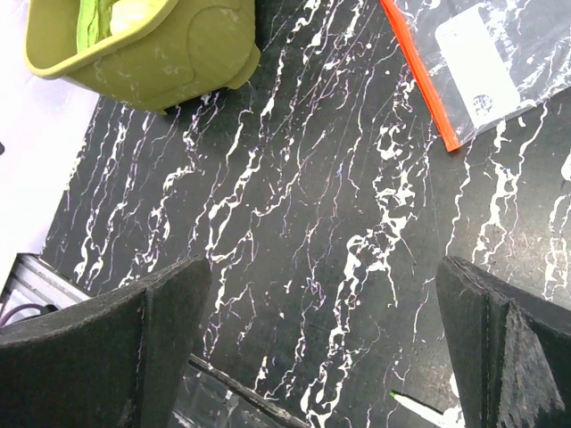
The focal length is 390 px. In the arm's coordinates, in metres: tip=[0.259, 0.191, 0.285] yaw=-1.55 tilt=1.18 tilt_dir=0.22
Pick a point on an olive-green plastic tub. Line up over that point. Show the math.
Olive-green plastic tub: at (180, 57)
Where the gripper would land: (447, 294)
Offset right in the picture ≈ -0.271 m
Offset up in the picture ≈ 0.284 m
Picture right, in the arm's axes = (cos(yaw), sin(yaw)) = (cos(-1.55), sin(-1.55)) = (0.021, -1.000)
Picture up, in the arm's axes = (-sin(yaw), cos(yaw)) = (1.000, 0.021)
Move = offset right × picture right + offset up × picture up = -0.271 × (0.021, -1.000) + 0.284 × (1.000, 0.021) = (0.278, 0.277) m
Goal = tip + move = (0.259, 0.191) + (0.278, 0.277) = (0.537, 0.468) m
Length of the move = √(0.278² + 0.277²) = 0.392 m
Lined up already (within 0.02 m)? 0.392 ≥ 0.02, so no
